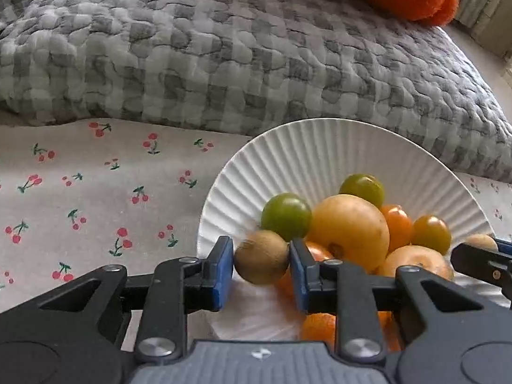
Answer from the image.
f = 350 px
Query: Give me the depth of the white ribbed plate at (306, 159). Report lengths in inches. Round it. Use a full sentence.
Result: The distance between the lens and the white ribbed plate at (306, 159) is 9 inches.
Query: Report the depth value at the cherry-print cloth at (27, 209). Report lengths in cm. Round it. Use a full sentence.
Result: Measured from the camera, the cherry-print cloth at (27, 209) is 19 centimetres away.
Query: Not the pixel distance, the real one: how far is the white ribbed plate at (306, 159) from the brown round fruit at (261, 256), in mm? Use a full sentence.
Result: The vector from the white ribbed plate at (306, 159) to the brown round fruit at (261, 256) has a length of 102 millimetres.
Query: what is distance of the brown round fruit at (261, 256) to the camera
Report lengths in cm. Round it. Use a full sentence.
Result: In camera coordinates, the brown round fruit at (261, 256) has a depth of 14 centimetres.
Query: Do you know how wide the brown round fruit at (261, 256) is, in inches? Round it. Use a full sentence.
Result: Edge to edge, the brown round fruit at (261, 256) spans 1 inch.
